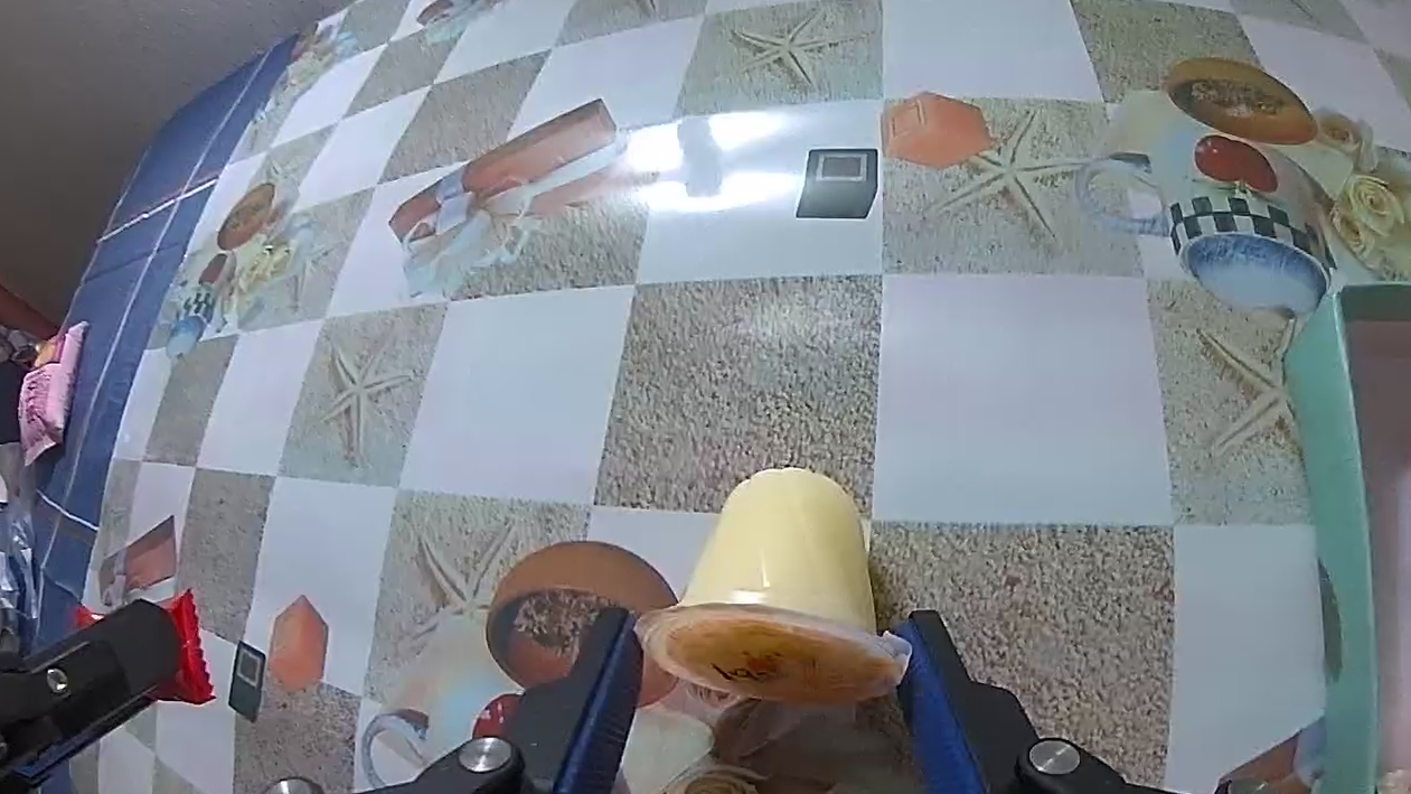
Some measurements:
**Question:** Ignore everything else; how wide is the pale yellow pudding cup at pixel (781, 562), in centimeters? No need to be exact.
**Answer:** 4 centimeters

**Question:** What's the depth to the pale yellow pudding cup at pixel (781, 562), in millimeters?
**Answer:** 115 millimeters

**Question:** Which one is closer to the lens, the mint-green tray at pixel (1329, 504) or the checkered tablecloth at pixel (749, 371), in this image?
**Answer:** The mint-green tray

